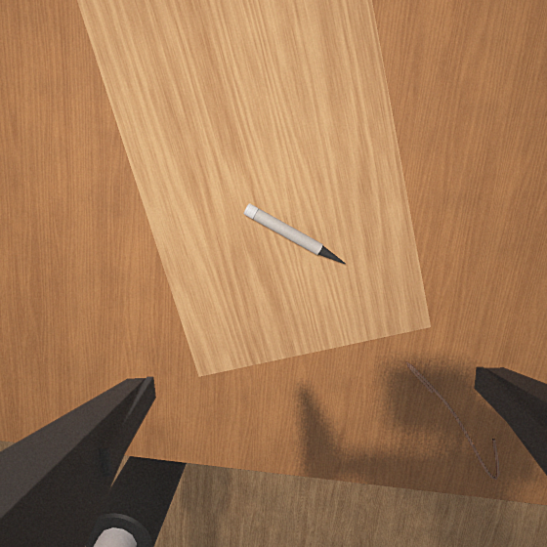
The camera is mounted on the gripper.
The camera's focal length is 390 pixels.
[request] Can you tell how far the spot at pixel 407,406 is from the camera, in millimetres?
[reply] I'd estimate 450 millimetres.
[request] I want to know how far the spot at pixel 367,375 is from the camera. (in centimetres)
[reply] Looks like 44.4 centimetres.
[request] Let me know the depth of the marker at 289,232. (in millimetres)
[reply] Estimated at 399 millimetres.
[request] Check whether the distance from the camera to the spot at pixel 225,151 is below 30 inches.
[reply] yes
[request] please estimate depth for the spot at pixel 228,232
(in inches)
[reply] I'd say 16.3 inches.
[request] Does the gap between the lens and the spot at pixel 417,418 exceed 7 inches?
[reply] yes
